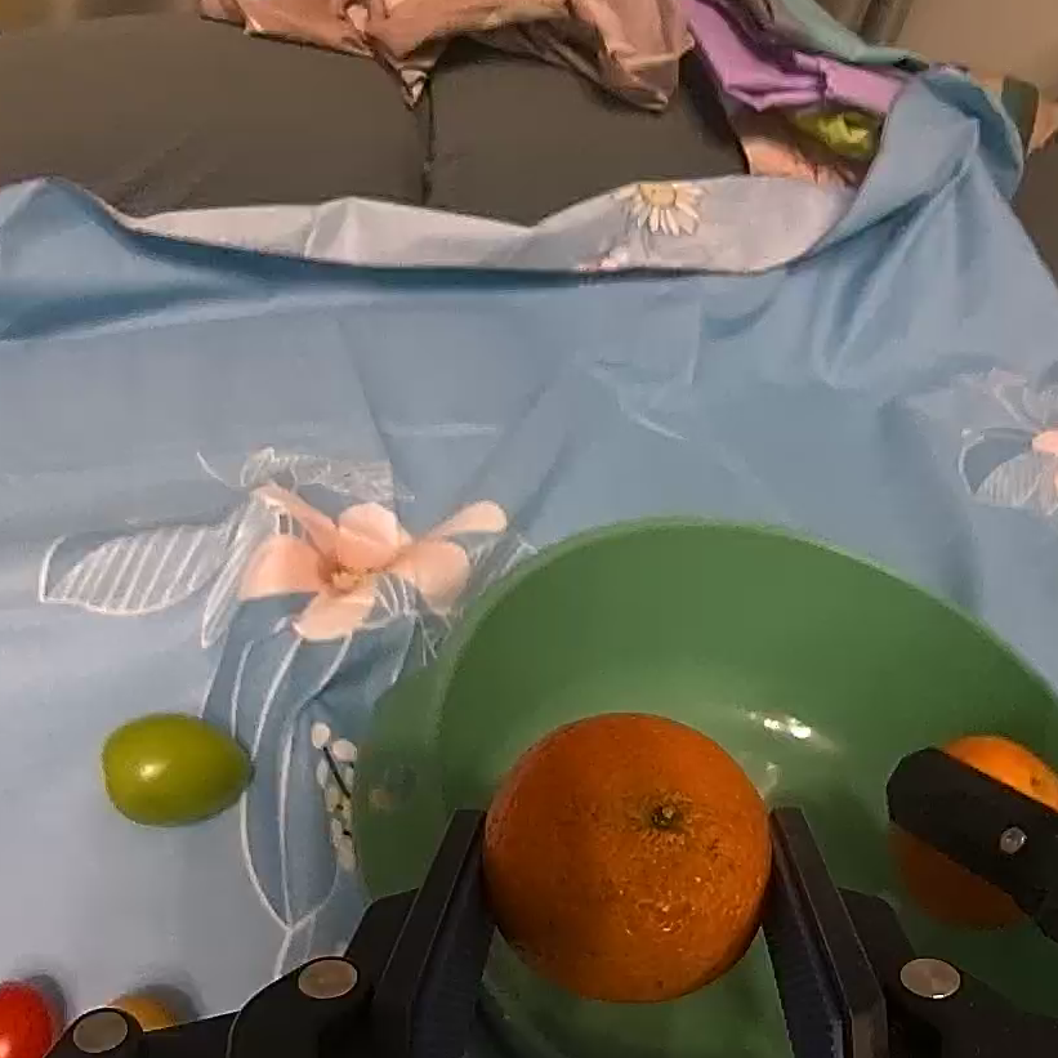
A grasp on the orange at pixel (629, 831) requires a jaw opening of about 38 mm.
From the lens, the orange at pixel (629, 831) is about 98 mm away.
